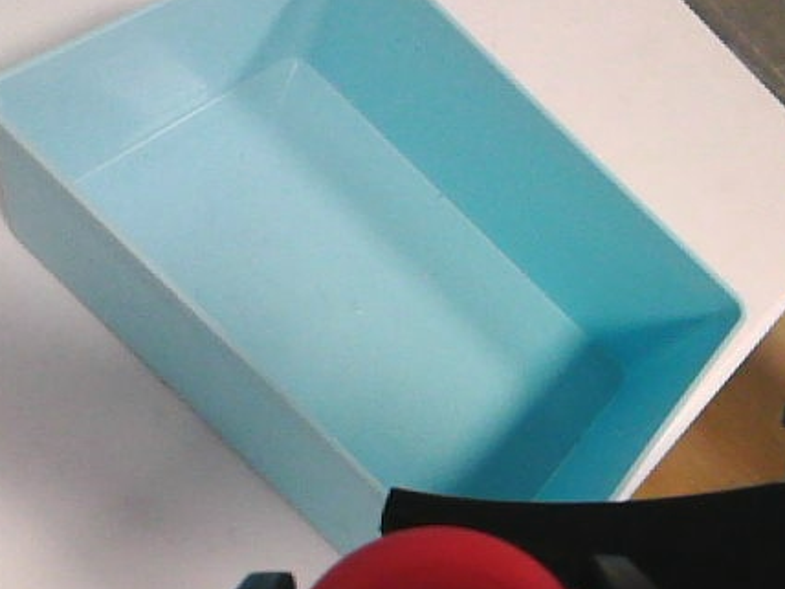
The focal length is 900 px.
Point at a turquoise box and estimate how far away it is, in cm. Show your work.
Pixel: (279, 171)
Endpoints: (192, 402), (507, 75)
Span in the image = sqrt((507 - 192)^2 + (402 - 75)^2) = 454 px
Real span: about 24.4 cm
Depth = focal length * real span / span in the image = 900 * 24.4 / 454 = 48.4 cm
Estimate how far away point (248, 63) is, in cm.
51.4
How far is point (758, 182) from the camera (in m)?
0.707
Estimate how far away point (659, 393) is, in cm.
49.7
